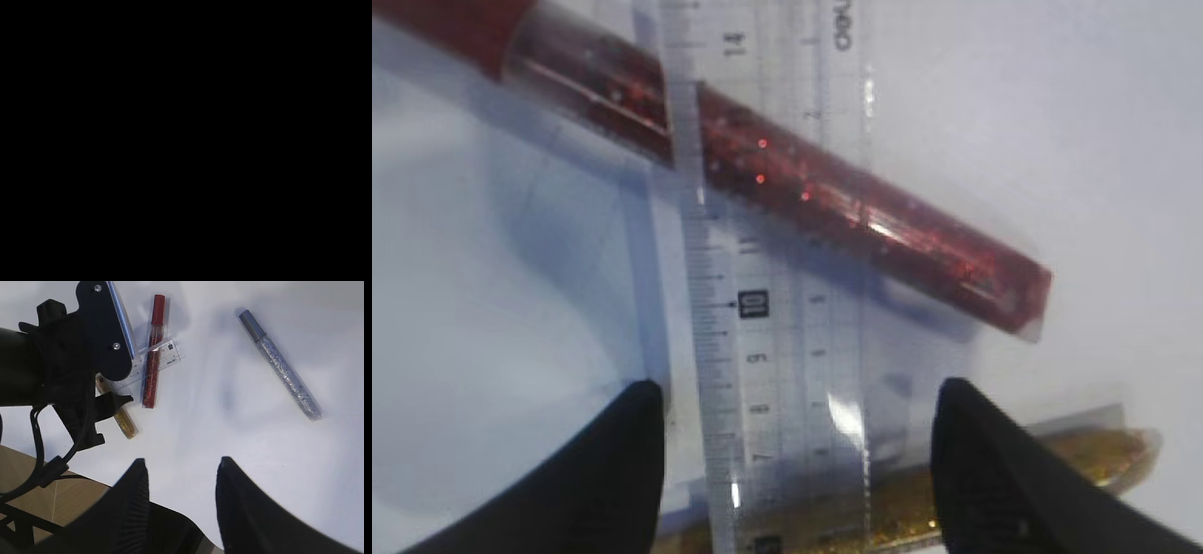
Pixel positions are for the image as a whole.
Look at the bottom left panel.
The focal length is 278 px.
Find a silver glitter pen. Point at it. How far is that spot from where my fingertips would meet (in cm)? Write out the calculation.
Where the fingertips would meet: pixel (180, 465), depth ≈ 12.1 cm
Silver glitter pen: pixel (281, 366), depth ≈ 27.8 cm
Forward = object depth - fingertip depth = 27.8 - 12.1 = 15.7 cm
Right of the fingertips ≈ 9.9 cm
Down from the fingertips ≈ -6.5 cm
Distance = sqrt(forward^2 + right^2 + down^2) = sqrt(15.7^2 + 9.9^2 + (-6.5)^2) = 19.7 cm
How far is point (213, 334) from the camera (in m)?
0.308
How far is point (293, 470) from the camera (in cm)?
29.6
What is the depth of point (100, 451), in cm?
37.7
